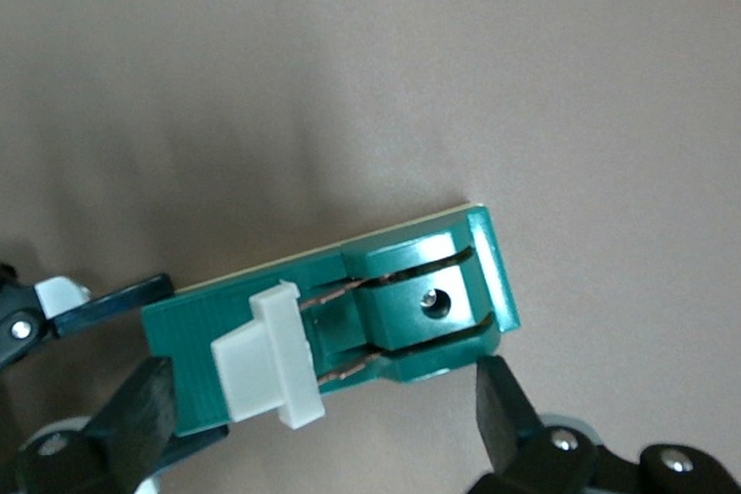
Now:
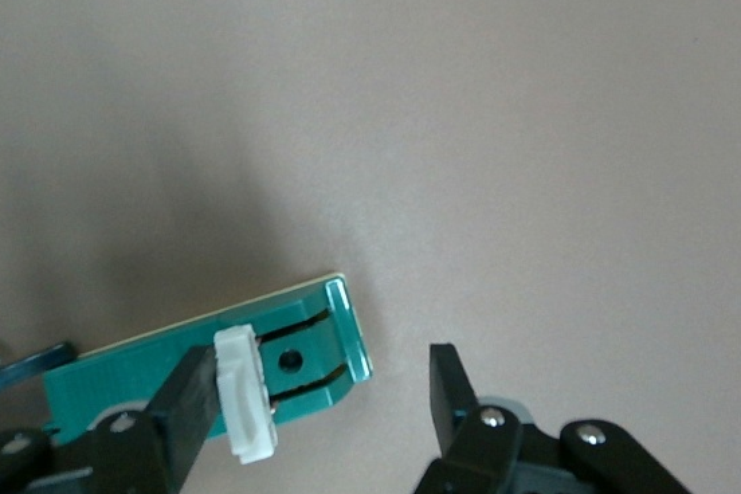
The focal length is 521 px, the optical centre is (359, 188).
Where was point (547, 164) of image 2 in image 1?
[731, 78]
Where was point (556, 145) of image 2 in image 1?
out of view
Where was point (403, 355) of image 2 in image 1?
[545, 304]
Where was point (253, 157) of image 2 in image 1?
[370, 65]
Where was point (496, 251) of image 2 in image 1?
[662, 184]
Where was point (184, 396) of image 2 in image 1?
on the gripper
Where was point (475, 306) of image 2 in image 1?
[635, 250]
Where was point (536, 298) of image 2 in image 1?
[710, 243]
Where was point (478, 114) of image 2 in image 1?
[646, 14]
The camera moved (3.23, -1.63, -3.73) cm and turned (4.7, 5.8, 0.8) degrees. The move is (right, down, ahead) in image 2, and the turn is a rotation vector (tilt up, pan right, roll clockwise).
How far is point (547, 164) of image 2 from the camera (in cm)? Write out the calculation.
Match in image 1: (731, 78)
Lens distortion: small
With the camera's turn undone = (731, 78) rotated by (-4.7, -5.8, -0.8) degrees = (651, 123)
Parallax in x = 651 − 547 = 104 px
Pixels from centre = 651 − 359 = 292 px
Depth = (focal length × move right − pixels from centre × move ahead) / parallax = (521 × 3.23 − 292 × (-3.73)) / 104 = (1682.83 − (-1089.16)) / 104 = 2771.99 / 104 = 26.7 cm
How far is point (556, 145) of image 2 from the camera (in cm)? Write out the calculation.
Match in image 1: out of view, so can't triangulate
Estimated depth ≈ 26.0 cm
